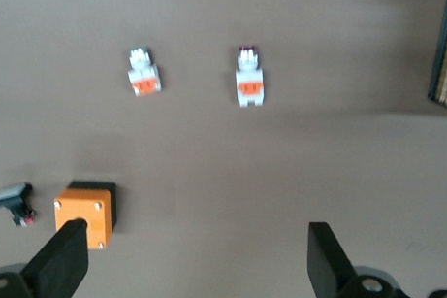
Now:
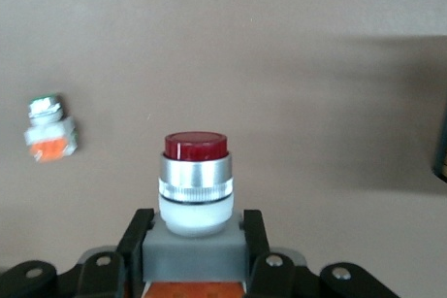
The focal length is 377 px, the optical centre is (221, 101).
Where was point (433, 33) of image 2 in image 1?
out of view
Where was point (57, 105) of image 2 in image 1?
[147, 54]
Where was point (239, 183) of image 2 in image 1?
[280, 110]
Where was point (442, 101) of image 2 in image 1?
[433, 42]
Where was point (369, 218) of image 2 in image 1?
[379, 135]
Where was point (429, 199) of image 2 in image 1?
[425, 119]
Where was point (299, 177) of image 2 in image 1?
[324, 104]
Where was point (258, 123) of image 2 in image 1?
[293, 64]
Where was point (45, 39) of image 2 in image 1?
[137, 6]
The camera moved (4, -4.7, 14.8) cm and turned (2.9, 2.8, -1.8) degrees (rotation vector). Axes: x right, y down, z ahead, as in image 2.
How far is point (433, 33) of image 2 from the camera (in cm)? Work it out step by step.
Match in image 1: out of view, so can't triangulate
Depth ≈ 39.7 cm
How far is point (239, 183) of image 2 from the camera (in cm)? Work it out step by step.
Match in image 1: (280, 110)
Lens distortion: small
Corrected for the turn = (280, 110) rotated by (-2.9, -2.8, 1.8) degrees = (261, 131)
Disparity in y = 131 - 183 = -52 px
Pixels from centre = 131 - 101 = 30 px
Depth = (focal length × move down - pixels from centre × move ahead) / disparity = (377 × (-4.7) - 30 × 14.8) / (-52) = (-1771.9 - 444) / (-52) = -2215.9 / (-52) = 42.6 cm
